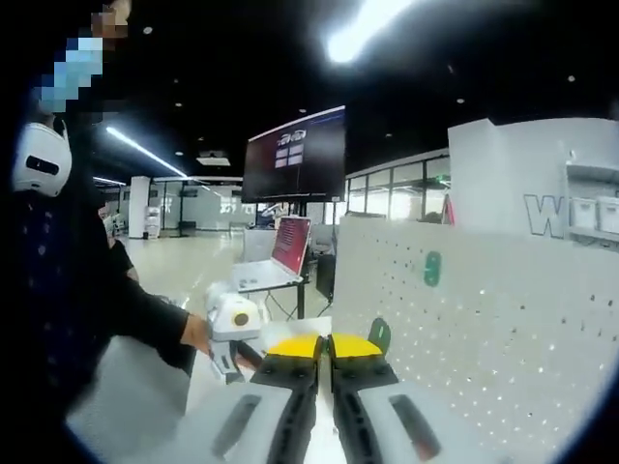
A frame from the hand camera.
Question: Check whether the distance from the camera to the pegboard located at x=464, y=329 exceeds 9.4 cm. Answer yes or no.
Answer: yes

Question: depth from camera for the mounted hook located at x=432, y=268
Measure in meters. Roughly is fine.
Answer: around 0.23 m

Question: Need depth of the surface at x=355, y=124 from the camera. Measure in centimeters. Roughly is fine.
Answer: around 286 cm

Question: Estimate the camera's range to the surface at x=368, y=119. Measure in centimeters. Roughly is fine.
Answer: around 266 cm

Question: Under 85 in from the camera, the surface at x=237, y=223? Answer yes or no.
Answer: no

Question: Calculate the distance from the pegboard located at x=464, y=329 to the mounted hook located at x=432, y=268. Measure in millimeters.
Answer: around 89 mm

